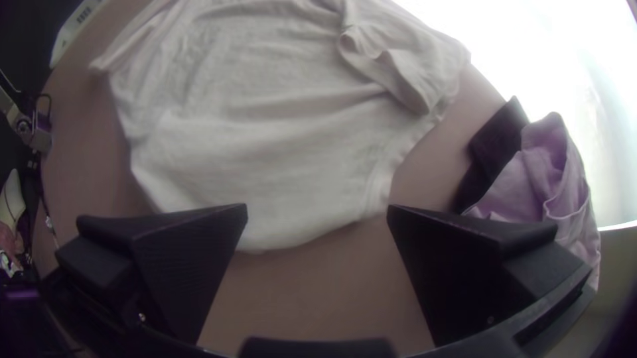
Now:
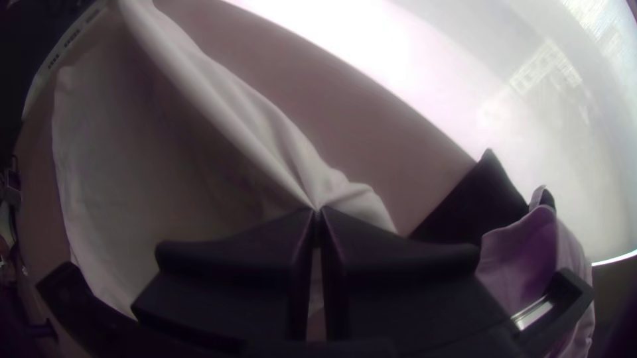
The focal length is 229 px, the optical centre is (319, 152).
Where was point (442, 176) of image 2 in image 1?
[488, 107]
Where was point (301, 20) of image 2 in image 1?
out of view
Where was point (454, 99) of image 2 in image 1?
[491, 62]
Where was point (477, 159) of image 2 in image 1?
[506, 100]
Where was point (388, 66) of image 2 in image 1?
[450, 32]
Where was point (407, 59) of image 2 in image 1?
[460, 29]
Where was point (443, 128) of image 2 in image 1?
[486, 78]
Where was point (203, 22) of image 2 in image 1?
out of view
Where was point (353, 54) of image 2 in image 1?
[427, 20]
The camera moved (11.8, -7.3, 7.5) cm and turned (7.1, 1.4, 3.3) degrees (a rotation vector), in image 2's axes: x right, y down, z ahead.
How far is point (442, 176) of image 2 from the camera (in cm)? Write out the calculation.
Same point in image 1: (488, 107)
Lens distortion: too large to triangulate
Depth ≈ 20.5 cm
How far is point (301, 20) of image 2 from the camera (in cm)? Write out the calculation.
Same point in image 1: out of view, so can't triangulate
Depth ≈ 27.4 cm
